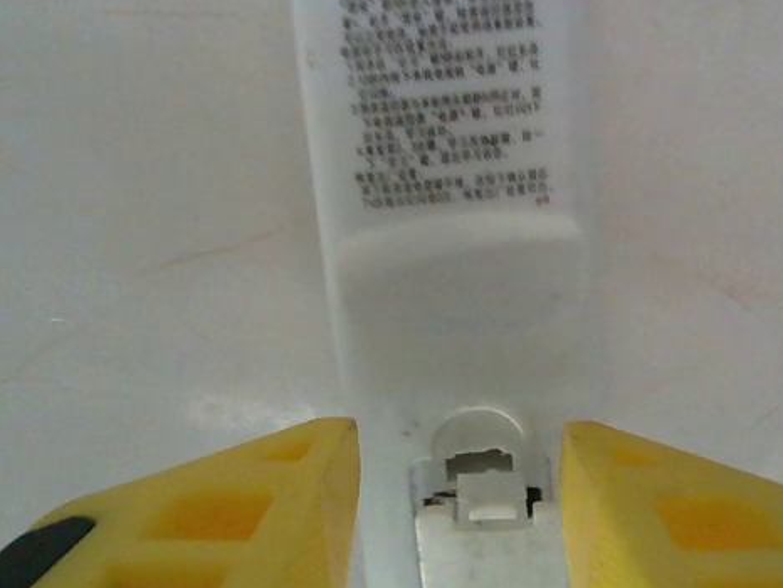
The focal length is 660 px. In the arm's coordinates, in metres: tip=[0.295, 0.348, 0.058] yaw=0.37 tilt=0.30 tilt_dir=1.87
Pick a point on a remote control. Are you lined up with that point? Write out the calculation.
Remote control: pixel (441, 66)
Spot straight below the gripper: (458, 386)
Offset right in the picture ≈ -0.002 m
Offset up in the picture ≈ 0.055 m
Picture right, in the arm's axes = (cos(yaw), sin(yaw)) = (cos(0.37), sin(0.37)) = (0.932, 0.362)
Picture up, in the arm's axes = (-sin(yaw), cos(yaw)) = (-0.362, 0.932)
Move = offset right * picture right + offset up * picture up = -0.002 * (0.932, 0.362) + 0.055 * (-0.362, 0.932) = (-0.022, 0.051) m
New position = tip + move = (0.295, 0.348) + (-0.022, 0.051) = (0.273, 0.399) m
Length of the move = sqrt((-0.022)^2 + 0.051^2) = 0.056 m
Lined up (within 0.02 m)? 0.056 >= 0.02, so no
